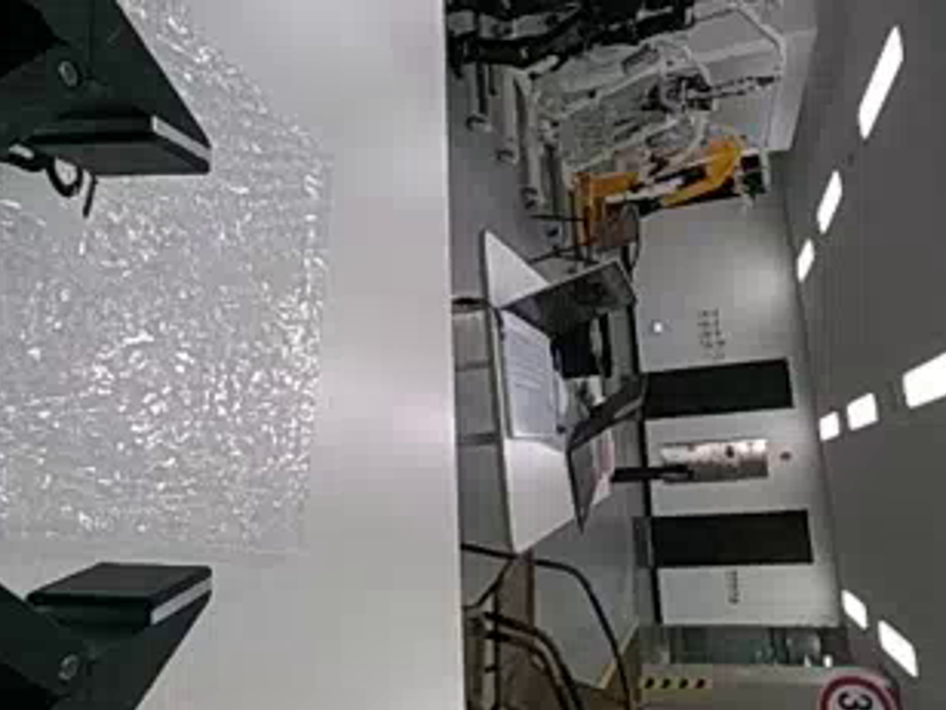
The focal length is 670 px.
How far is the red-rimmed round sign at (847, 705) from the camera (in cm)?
387.5
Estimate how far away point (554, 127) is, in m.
5.319
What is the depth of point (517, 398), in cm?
126.4
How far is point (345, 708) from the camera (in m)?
0.423
